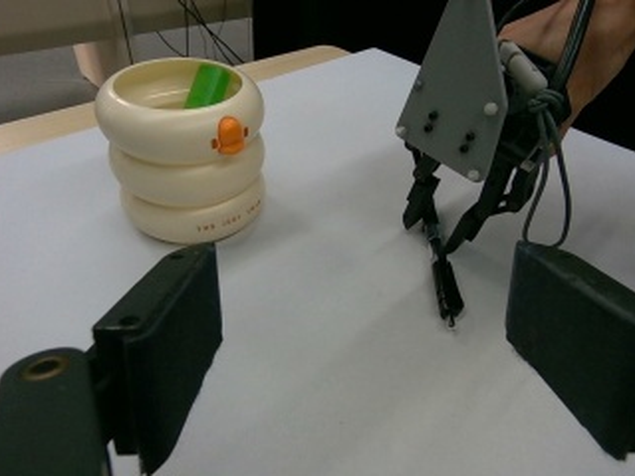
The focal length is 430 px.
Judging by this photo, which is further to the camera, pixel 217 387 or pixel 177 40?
pixel 177 40

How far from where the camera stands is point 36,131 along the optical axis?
17.40 inches

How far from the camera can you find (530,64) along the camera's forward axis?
22.2 cm

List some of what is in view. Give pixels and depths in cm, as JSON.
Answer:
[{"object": "pen", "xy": [445, 284], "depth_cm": 28.2}, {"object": "orange knob", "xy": [231, 137], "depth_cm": 25.2}]

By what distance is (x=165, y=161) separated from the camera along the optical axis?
25.4 cm

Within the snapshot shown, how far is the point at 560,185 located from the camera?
0.398m

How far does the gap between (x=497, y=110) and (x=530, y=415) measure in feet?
0.528

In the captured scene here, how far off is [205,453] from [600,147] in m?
0.486

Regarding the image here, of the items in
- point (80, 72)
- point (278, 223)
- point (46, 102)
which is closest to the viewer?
point (278, 223)

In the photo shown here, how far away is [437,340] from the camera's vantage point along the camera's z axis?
0.851 feet

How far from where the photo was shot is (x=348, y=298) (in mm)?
279

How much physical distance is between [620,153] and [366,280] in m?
0.355

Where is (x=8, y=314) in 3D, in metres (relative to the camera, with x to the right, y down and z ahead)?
(-0.178, 0.044, 0.252)

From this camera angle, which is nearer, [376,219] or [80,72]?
[376,219]

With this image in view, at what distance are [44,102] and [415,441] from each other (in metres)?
2.161

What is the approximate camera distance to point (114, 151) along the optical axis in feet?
0.892

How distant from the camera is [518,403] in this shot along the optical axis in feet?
0.758

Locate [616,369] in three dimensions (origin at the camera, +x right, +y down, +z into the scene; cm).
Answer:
(5.0, 2.2, 7.0)
